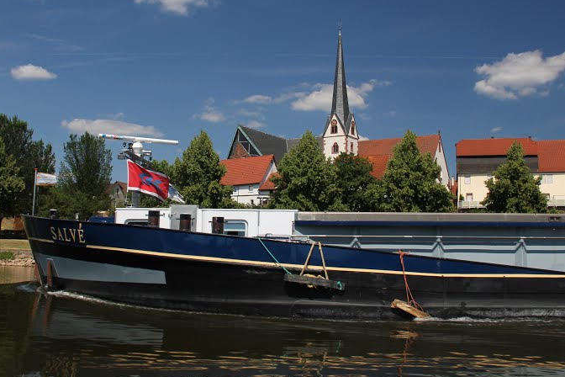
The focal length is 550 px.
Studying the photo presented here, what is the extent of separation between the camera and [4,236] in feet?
149

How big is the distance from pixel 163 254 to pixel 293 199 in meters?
27.9

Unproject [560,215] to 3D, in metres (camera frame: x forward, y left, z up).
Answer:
(16.40, -8.09, -0.79)

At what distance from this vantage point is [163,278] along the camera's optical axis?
14191 millimetres

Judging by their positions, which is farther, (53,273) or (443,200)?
(443,200)

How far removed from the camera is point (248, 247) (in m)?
13.9

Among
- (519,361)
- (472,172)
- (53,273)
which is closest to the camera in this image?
(519,361)

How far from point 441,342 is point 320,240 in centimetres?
552

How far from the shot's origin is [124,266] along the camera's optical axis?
47.5 ft

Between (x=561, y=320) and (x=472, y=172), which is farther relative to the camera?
(x=472, y=172)

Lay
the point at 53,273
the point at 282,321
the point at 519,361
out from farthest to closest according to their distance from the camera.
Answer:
the point at 53,273
the point at 282,321
the point at 519,361

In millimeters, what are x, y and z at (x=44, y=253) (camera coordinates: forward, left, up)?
(16197, 7100, -1943)

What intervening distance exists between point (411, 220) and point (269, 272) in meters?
4.85

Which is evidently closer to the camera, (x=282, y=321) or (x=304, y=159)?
(x=282, y=321)

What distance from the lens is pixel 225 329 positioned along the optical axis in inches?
475

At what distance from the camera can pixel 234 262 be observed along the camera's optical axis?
13856 millimetres

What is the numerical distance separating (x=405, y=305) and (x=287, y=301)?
9.55 feet

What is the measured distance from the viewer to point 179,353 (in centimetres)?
970

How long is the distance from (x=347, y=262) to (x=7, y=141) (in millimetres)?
63019

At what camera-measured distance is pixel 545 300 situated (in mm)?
14444

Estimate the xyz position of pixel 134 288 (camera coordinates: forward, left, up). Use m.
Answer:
(14.55, 3.94, -2.64)

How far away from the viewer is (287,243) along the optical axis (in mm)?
13799

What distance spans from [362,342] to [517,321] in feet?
17.0
